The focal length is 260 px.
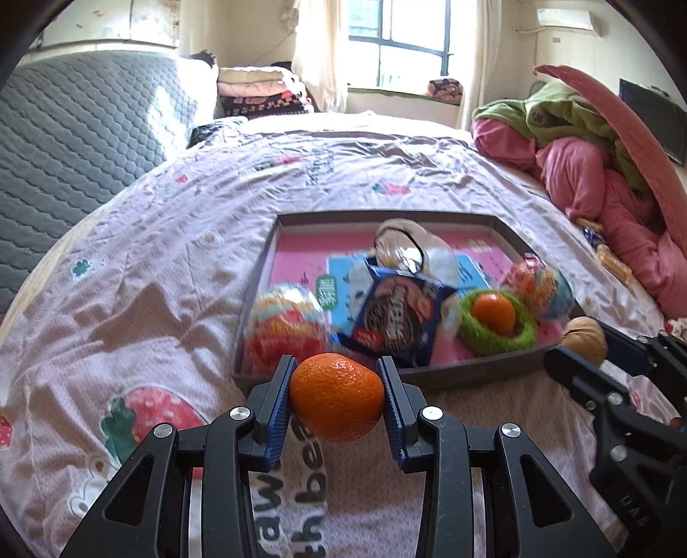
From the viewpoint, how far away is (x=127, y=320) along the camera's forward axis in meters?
0.205

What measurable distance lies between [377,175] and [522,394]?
1.505 feet

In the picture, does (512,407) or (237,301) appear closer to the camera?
(512,407)

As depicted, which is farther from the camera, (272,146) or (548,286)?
(272,146)

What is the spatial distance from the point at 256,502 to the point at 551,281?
0.276 meters

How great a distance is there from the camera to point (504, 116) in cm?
68.8

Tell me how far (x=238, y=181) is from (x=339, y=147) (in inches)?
12.36

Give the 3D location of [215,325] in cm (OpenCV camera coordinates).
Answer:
(-10.9, 2.8, 21.5)

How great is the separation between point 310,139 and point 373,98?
2.176 meters

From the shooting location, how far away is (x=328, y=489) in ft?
0.408

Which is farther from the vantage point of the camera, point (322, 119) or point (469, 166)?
point (322, 119)

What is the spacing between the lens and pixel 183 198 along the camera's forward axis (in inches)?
15.95

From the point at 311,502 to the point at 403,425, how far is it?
0.098 m

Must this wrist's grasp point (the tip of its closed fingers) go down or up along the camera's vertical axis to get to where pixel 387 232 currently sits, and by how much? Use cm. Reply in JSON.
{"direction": "up", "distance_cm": 8.5}

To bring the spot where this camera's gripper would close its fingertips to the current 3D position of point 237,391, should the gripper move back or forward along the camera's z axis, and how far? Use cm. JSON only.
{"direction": "forward", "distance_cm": 3.4}

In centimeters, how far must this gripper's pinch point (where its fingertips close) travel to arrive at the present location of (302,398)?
4.1

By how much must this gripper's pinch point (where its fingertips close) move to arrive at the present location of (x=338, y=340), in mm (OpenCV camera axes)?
(0, -3, 49)

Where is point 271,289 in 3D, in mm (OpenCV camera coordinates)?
(-45, -3, 172)

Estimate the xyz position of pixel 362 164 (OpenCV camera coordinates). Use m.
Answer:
(0.052, -0.291, 0.541)

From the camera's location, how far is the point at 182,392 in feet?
0.510

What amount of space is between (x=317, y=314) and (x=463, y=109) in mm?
3145

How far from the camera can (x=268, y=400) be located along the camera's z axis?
0.284ft

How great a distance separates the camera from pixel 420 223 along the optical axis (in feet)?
1.072

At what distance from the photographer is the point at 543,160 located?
561mm

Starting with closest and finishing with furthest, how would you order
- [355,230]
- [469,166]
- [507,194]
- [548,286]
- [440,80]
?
[548,286]
[355,230]
[507,194]
[469,166]
[440,80]

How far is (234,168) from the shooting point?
0.514m

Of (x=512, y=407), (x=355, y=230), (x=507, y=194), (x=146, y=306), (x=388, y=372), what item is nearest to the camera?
(x=388, y=372)
